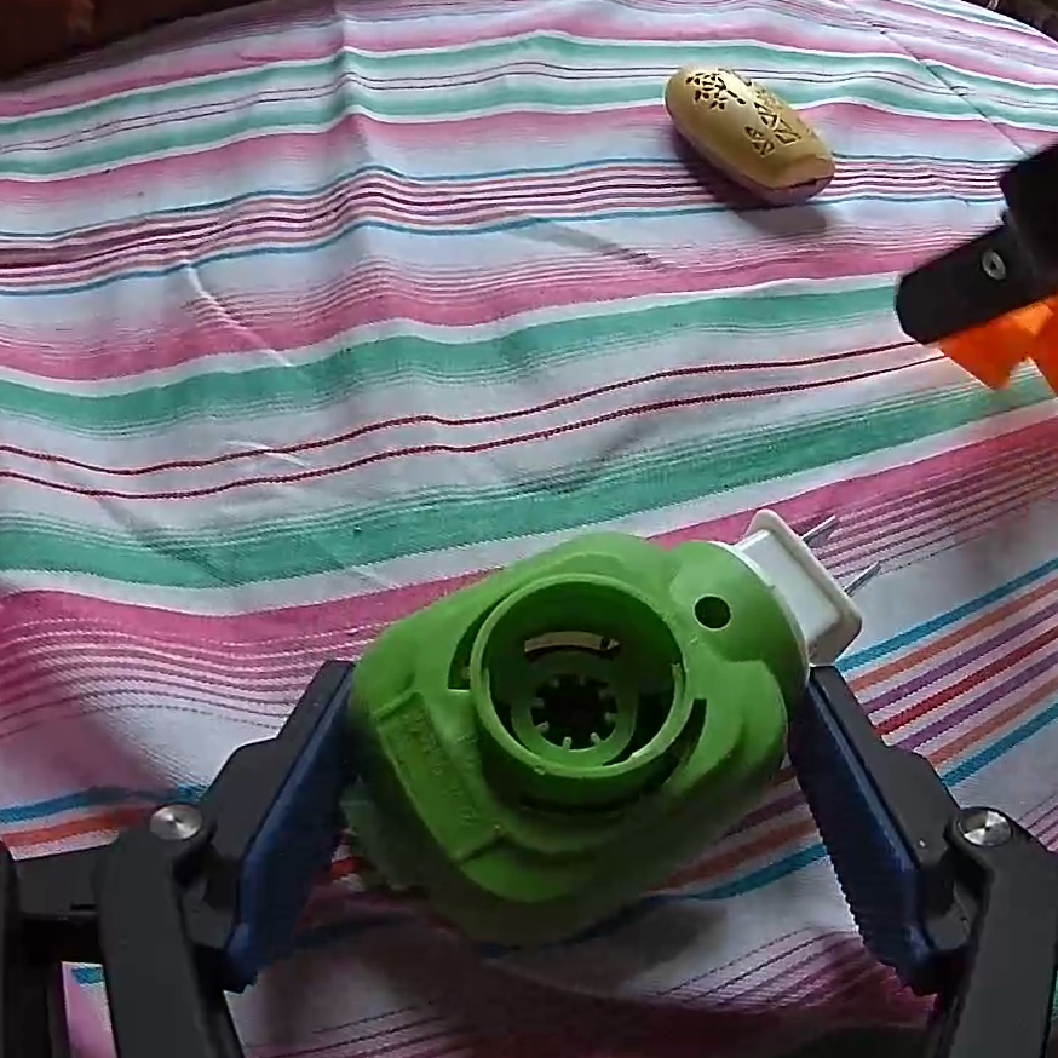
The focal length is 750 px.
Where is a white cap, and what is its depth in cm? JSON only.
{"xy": [822, 616], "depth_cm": 11.5}
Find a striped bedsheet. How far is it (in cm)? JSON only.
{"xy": [277, 322], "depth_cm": 17.6}
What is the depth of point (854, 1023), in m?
0.094
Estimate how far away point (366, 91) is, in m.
0.250
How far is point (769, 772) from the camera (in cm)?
9.5
